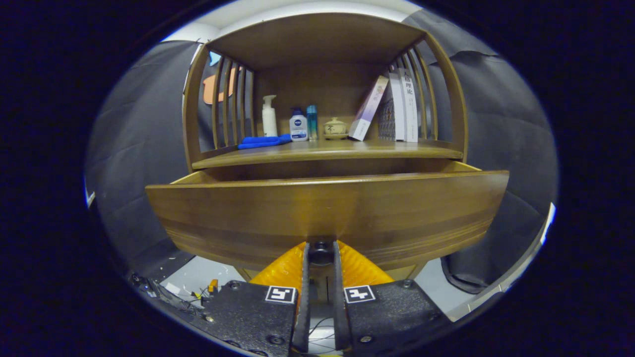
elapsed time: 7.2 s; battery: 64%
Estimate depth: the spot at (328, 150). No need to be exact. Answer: approx. 243 mm
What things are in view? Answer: In view are a wooden cabinet with a drawer, several bottles, a blue cloth, a small lidded pot, some upright books or boxes, and a gripper.
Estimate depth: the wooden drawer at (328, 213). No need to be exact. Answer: approx. 130 mm
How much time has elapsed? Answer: The elapsed time is 7.2 s.
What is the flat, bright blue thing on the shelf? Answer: It looks like a folded blue cloth.
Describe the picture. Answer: A fisheye view shows a gripper in front of a wooden cabinet with its drawer pulled out and bottles, a cloth, a small pot and books or boxes on the shelf above.
